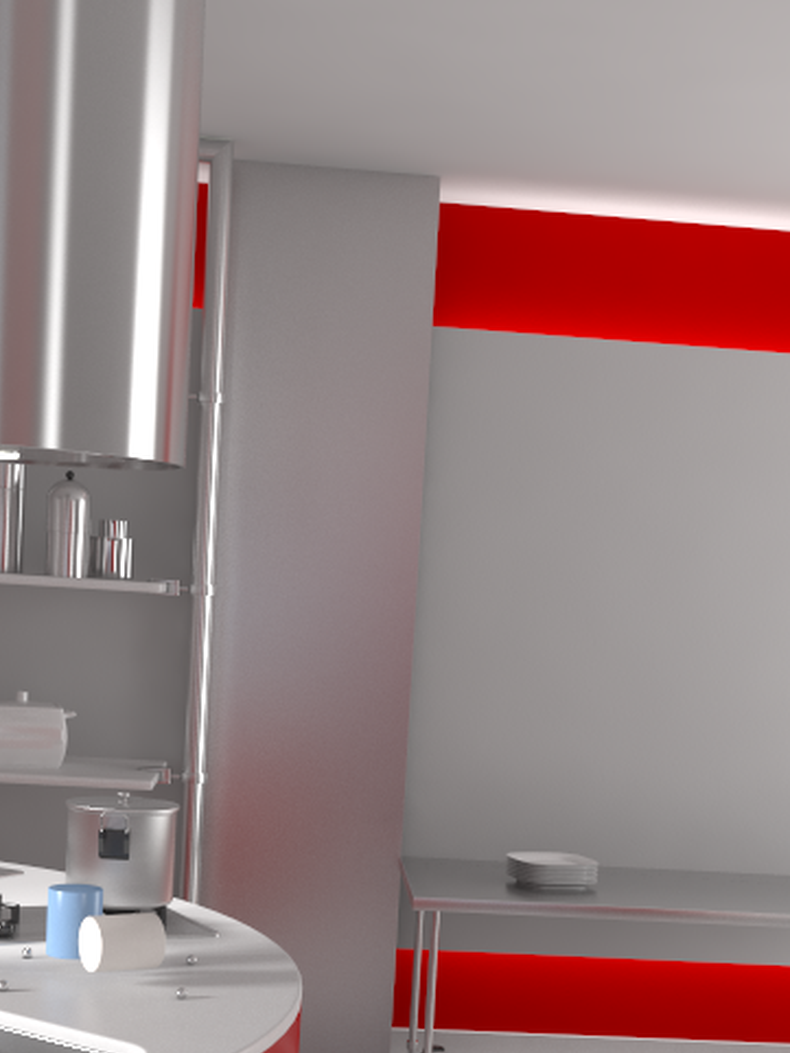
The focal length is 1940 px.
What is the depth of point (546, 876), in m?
5.282
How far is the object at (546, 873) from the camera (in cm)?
529.1
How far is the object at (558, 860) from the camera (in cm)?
528.7
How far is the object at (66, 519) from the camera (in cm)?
504.9
